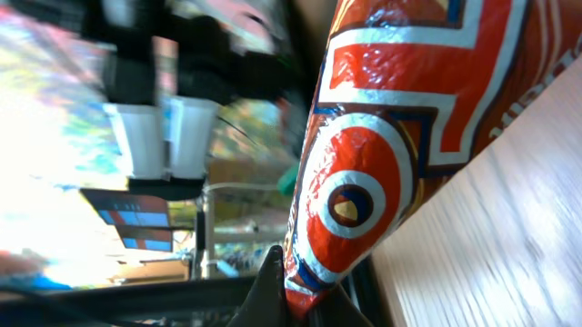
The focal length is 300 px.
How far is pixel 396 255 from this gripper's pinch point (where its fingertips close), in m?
0.15

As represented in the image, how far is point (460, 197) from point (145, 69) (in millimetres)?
304

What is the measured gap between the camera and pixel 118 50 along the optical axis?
29.0 cm

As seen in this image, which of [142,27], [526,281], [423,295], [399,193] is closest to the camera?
[399,193]

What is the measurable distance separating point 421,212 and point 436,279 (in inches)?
1.67

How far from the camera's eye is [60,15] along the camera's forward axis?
0.26 meters

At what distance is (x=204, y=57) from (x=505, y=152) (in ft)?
0.91

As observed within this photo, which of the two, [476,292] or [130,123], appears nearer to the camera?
[476,292]

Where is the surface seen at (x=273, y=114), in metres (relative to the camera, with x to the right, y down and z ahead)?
(-0.019, -0.060, 0.376)

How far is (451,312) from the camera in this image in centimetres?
17.3

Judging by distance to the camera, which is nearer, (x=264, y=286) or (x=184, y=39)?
(x=264, y=286)

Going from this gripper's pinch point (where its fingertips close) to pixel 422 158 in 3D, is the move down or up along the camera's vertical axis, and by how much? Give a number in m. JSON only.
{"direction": "up", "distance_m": 0.036}

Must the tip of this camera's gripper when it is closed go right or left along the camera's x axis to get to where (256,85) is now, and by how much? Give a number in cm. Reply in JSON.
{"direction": "left", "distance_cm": 3.7}

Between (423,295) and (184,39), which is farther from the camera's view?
(184,39)

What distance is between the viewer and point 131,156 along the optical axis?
408mm

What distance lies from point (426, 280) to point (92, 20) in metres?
0.35

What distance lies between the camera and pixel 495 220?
0.493 feet

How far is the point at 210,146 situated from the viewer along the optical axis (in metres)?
0.43

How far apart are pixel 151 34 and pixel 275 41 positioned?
0.627 ft

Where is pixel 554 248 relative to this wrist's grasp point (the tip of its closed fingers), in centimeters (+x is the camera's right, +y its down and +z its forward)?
(11.5, 0.2, 3.1)

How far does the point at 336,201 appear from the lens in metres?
0.06

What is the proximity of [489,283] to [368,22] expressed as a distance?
0.525 feet

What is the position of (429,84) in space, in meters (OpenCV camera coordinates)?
(0.026, -0.014, 0.054)

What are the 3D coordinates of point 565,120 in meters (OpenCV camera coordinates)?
(0.116, -0.018, 0.123)

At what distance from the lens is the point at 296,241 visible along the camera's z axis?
6.3 centimetres

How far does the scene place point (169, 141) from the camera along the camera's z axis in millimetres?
410

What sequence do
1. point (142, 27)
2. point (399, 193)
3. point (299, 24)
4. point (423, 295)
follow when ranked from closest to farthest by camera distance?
point (399, 193) → point (423, 295) → point (142, 27) → point (299, 24)
